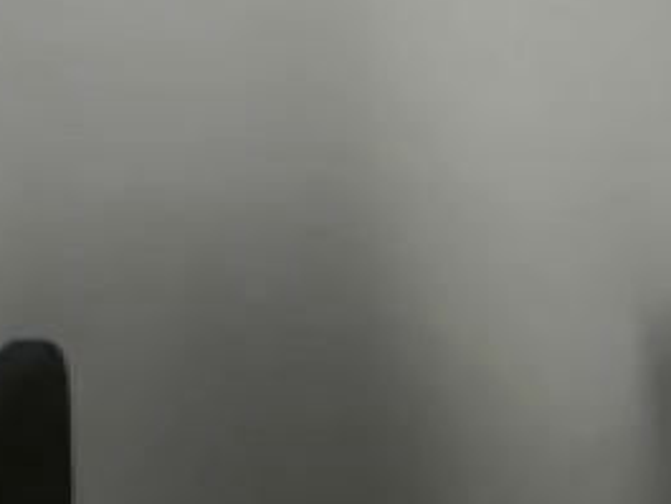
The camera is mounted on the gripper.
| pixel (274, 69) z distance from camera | 7 inches |
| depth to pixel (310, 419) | 6 inches |
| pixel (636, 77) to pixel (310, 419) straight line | 3 inches |
